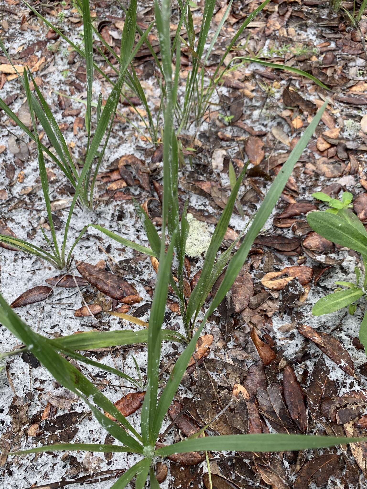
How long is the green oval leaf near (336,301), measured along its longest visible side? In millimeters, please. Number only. 49
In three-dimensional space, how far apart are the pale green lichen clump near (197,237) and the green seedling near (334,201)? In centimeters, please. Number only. 15.4
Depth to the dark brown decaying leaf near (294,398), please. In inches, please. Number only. 14.8
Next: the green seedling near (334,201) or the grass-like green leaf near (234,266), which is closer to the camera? grass-like green leaf
